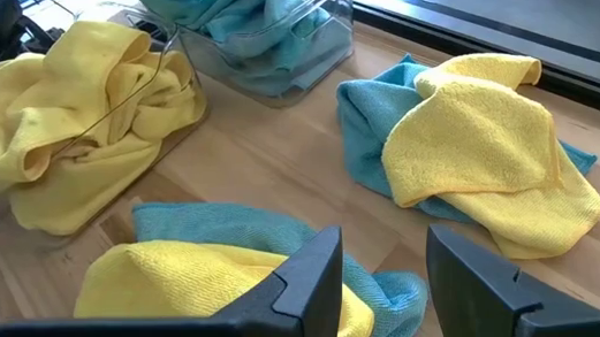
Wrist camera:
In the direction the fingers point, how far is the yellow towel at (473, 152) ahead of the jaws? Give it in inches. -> About 7.6 inches, forward only.
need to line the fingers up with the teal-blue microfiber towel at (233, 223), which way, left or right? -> From what I can see, left.
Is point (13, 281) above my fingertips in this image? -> No.
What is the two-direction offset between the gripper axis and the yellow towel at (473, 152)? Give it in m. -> The sideways and vertical offset from the gripper's axis to the yellow towel at (473, 152) is 0.086 metres to the right and 0.032 metres down.
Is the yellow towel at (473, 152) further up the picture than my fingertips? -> Yes.
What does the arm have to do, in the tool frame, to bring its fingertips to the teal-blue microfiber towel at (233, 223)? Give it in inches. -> The gripper should go 4.5 inches to the left, 3.8 inches down and 7.5 inches forward.
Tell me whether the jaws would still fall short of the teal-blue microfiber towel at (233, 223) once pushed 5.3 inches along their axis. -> Yes
